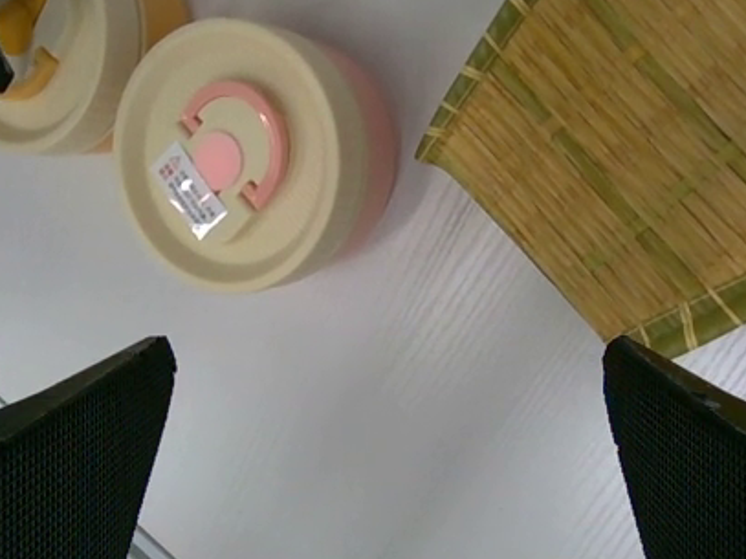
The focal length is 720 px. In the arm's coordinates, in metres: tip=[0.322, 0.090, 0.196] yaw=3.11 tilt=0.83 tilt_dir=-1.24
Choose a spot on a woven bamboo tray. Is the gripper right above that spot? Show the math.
Woven bamboo tray: at (721, 96)
Going straight down, the gripper lands at: (525, 265)
Gap right in the image: about 0.073 m
Gap up in the image: about 0.068 m
Image right, in the arm's axes = (cos(yaw), sin(yaw)) = (cos(3.11), sin(3.11)) = (-1.000, 0.032)
Image up, in the arm's axes = (-sin(yaw), cos(yaw)) = (-0.032, -1.000)
Move = gap right * image right + gap up * image up = 0.073 * (-1.000, 0.032) + 0.068 * (-0.032, -1.000) = (-0.075, -0.066) m
Target = tip + move = (0.322, 0.090) + (-0.075, -0.066) = (0.247, 0.024) m
Distance to move = sqrt((-0.075)^2 + (-0.066)^2) = 0.100 m
Lined up (within 0.02 m)? 0.100 >= 0.02, so no
